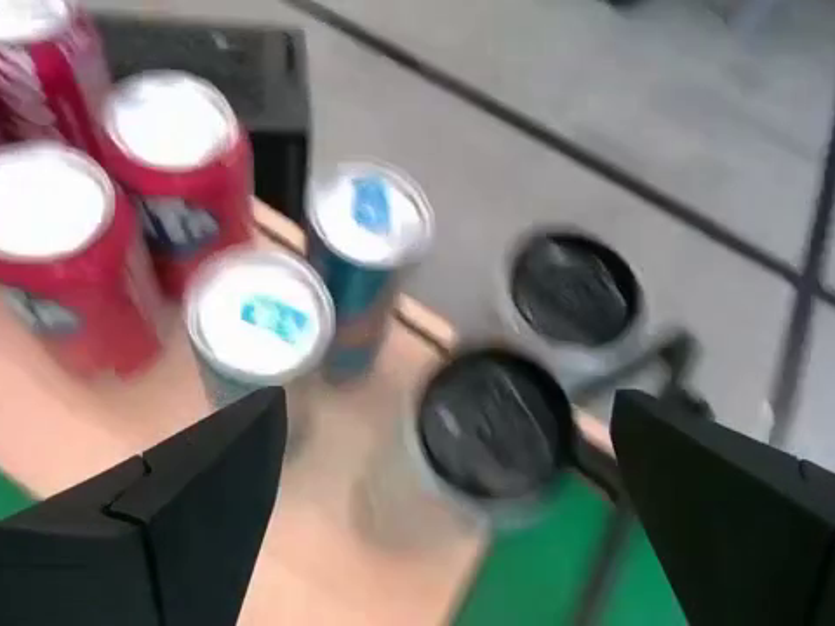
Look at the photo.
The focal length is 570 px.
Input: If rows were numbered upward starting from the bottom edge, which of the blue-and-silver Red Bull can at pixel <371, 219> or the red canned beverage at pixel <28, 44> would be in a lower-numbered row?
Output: the blue-and-silver Red Bull can
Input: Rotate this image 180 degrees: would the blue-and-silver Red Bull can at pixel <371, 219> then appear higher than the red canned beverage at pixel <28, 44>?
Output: yes
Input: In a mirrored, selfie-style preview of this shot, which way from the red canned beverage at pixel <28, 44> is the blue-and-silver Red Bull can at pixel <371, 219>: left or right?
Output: left
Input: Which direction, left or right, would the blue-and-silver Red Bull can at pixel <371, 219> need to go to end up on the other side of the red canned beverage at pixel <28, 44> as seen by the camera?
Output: left
